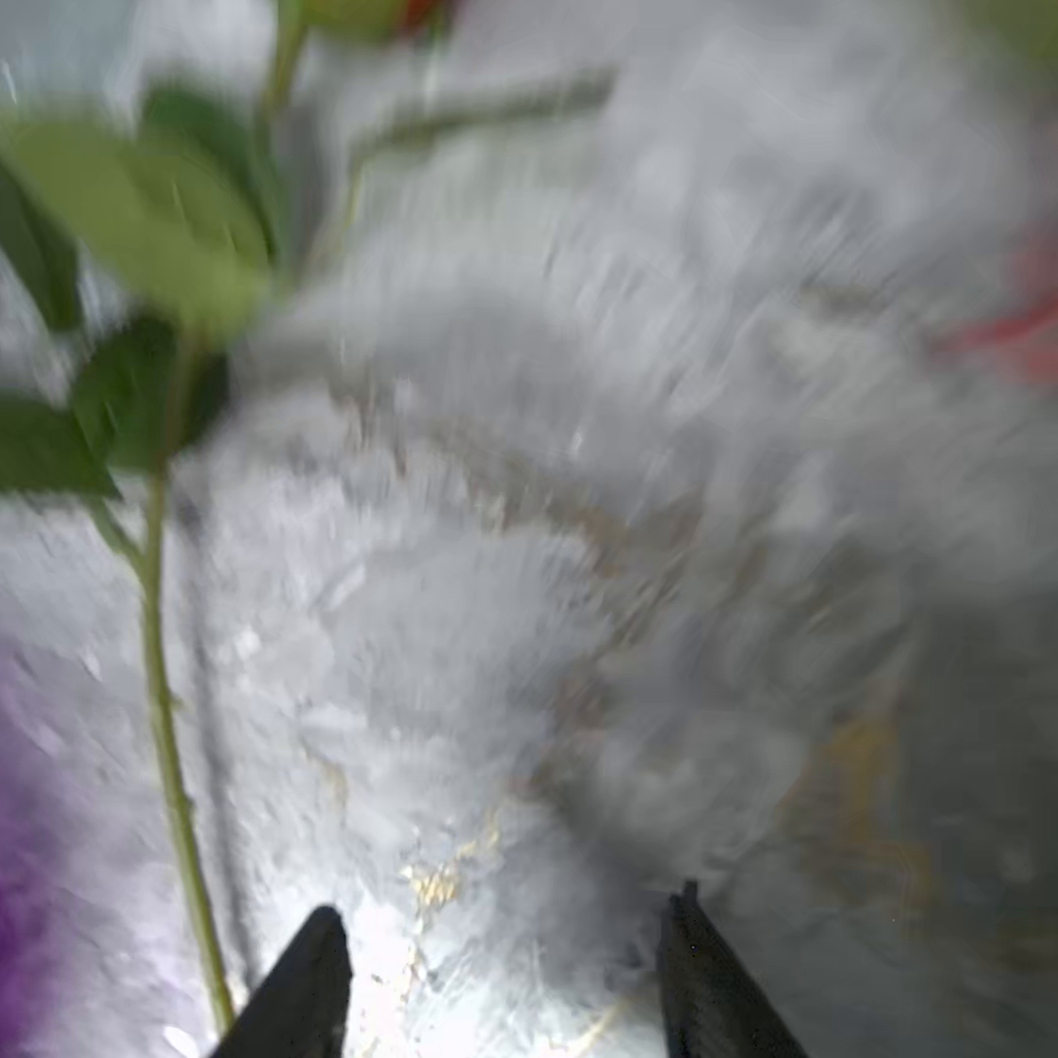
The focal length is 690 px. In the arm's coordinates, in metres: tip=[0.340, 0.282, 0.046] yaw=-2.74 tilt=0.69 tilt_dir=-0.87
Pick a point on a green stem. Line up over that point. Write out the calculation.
Green stem: at (188, 352)
Going straight down, the gripper lands at: (543, 876)
Error right in the picture ≈ -0.077 m
Error up in the picture ≈ 0.103 m
Picture right, in the arm's axes = (cos(yaw), sin(yaw)) = (cos(-2.74), sin(-2.74)) = (-0.920, -0.391)
Picture up, in the arm's axes = (-sin(yaw), cos(yaw)) = (0.391, -0.920)
Move = error right × picture right + error up × picture up = -0.077 × (-0.920, -0.391) + 0.103 × (0.391, -0.920) = (0.111, -0.065) m
Goal = tip + move = (0.340, 0.282) + (0.111, -0.065) = (0.451, 0.217) m
Length of the move = √(0.111² + (-0.065)²) = 0.129 m
Lined up before moving (within 0.02 m)? 0.129 ≥ 0.02, so no
